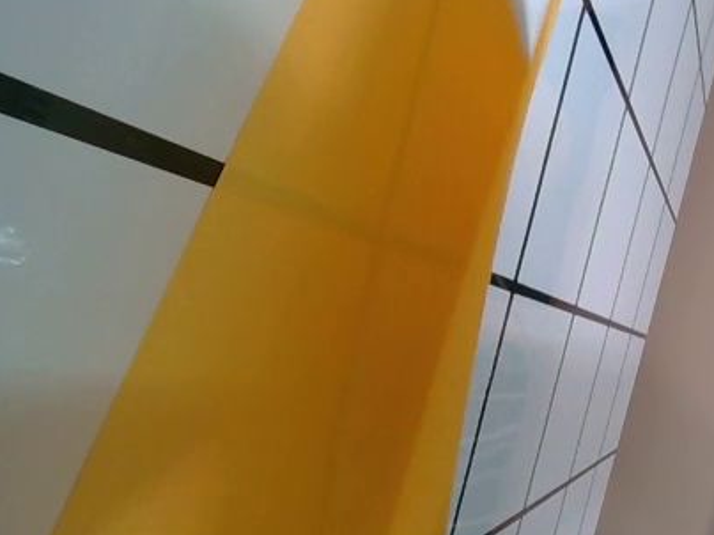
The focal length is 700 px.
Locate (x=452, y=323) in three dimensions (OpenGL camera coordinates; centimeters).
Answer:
(2.7, -1.6, -19.3)

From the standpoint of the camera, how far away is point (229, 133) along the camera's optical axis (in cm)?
10.7

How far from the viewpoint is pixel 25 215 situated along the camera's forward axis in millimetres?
82

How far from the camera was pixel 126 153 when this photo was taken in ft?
0.304

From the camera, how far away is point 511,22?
0.618ft

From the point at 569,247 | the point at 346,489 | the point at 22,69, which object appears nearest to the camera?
the point at 22,69

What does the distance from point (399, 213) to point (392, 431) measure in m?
0.056

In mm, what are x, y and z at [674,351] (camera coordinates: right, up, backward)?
(288, -76, -609)

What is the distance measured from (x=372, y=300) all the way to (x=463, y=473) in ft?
0.358

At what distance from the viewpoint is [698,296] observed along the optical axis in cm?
60.8

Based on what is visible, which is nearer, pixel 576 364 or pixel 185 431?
pixel 185 431

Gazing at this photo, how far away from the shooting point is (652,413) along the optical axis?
1.998 feet

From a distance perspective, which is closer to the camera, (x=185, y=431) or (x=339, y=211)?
(x=185, y=431)

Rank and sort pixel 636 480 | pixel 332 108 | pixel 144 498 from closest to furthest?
1. pixel 144 498
2. pixel 332 108
3. pixel 636 480

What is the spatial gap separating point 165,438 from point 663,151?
417 millimetres

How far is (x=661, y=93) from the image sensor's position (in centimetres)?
39.8

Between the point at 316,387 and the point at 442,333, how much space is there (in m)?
0.059

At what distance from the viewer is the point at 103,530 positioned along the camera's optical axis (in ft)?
0.324

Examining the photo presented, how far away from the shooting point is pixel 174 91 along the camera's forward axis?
97mm

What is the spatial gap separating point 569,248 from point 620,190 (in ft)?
0.277

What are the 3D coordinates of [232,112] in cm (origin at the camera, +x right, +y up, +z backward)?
(-1.8, 2.3, -10.7)

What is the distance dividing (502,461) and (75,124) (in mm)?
226
